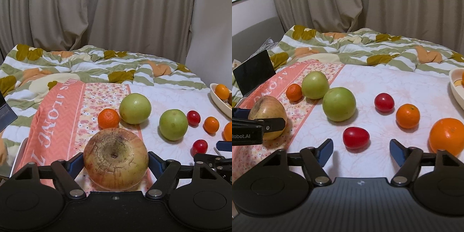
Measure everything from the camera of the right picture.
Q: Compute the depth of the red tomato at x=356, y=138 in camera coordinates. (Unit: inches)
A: Approximately 6.5 inches.
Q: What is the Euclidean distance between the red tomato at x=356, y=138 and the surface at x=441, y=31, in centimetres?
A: 147.9 centimetres or so.
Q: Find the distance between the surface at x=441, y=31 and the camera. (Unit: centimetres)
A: It's about 90.0 centimetres away.
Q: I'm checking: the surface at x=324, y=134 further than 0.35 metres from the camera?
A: no
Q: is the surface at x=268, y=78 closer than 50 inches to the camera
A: yes
